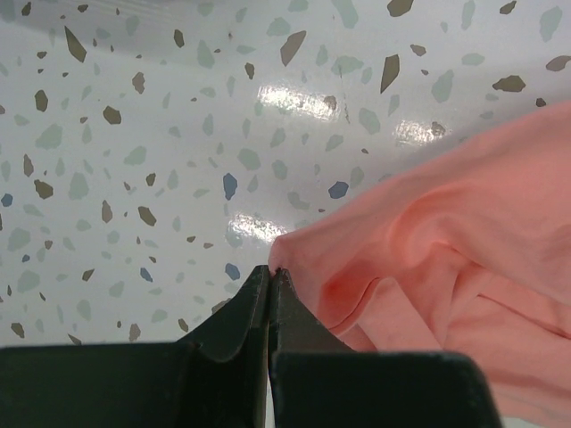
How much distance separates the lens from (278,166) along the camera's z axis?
275 mm

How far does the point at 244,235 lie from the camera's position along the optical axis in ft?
0.957

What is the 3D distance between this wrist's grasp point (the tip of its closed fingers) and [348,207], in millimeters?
103

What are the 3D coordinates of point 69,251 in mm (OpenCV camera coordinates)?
(-217, 34, 337)

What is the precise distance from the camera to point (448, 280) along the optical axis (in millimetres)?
252

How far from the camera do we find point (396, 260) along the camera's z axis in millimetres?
249

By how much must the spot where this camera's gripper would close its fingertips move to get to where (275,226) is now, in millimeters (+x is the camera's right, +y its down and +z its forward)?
(-5, -17, 136)

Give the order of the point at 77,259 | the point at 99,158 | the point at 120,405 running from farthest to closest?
1. the point at 77,259
2. the point at 99,158
3. the point at 120,405

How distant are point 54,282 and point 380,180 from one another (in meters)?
0.331

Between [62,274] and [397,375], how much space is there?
0.396 meters

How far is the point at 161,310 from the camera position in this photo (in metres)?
0.324

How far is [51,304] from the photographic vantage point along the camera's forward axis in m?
0.354

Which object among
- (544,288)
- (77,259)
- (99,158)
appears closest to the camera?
(544,288)

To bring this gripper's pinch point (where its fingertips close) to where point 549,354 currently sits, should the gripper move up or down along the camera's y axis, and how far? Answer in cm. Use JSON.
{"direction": "down", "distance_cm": 7.5}

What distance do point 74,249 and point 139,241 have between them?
7.5cm

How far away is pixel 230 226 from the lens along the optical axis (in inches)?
11.54

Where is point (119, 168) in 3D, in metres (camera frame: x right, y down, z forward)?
(-0.153, -0.043, 0.308)

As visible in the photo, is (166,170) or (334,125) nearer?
(334,125)

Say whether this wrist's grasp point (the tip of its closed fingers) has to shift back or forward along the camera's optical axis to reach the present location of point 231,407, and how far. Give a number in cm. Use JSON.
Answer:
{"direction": "back", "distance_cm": 9.3}

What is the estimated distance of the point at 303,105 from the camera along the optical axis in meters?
0.263

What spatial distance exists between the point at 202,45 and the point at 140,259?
0.638ft

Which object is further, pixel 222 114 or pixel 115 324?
pixel 115 324

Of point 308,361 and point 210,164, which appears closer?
point 308,361

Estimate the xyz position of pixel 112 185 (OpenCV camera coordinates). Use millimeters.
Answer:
(-162, -28, 313)

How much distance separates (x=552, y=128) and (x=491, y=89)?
0.150 feet

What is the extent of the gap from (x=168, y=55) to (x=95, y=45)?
7.0 centimetres

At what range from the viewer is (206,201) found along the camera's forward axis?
29.4 cm
